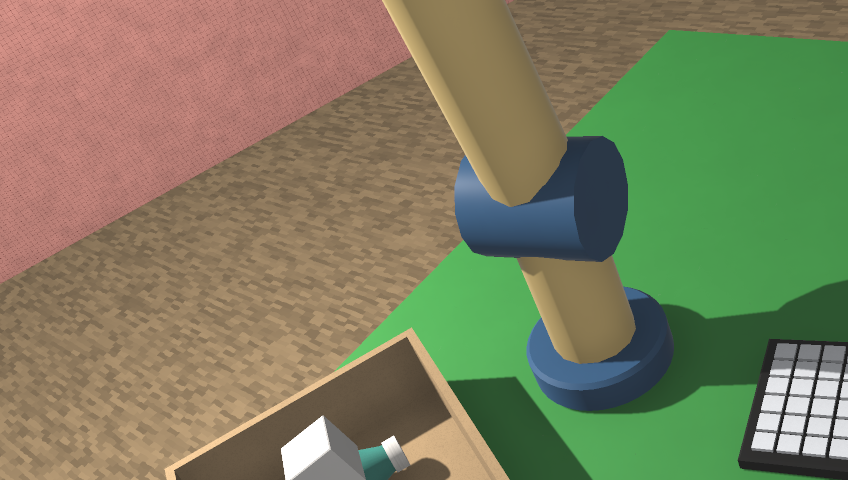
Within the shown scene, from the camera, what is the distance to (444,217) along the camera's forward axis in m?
2.945

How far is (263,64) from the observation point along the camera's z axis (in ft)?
11.934

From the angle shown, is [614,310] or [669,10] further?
[669,10]

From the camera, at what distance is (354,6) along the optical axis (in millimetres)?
3662

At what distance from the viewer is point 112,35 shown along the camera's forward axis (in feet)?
11.184

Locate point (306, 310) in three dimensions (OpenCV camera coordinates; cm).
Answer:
(-32.1, 19.3, 284.7)

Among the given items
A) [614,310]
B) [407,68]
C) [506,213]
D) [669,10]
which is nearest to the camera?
[506,213]

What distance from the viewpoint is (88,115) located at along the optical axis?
3.498 meters

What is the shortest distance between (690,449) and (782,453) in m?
0.077

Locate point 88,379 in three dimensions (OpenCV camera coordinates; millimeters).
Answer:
(-961, 399, 2984)

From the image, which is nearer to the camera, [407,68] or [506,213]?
[506,213]

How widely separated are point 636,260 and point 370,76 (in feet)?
9.364

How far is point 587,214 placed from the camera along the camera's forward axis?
800 millimetres

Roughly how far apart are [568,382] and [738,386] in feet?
0.465

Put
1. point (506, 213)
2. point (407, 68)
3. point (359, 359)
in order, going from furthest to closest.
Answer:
point (407, 68) → point (359, 359) → point (506, 213)

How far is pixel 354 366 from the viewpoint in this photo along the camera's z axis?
963 mm

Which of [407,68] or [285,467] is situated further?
[407,68]

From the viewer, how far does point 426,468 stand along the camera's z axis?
0.932m

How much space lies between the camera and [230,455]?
0.960 m

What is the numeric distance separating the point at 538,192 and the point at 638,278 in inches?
10.60

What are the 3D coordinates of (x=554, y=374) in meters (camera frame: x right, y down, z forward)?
(0.115, 0.118, 0.917)

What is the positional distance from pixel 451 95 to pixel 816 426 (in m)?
0.377

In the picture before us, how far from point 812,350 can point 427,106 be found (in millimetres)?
2705
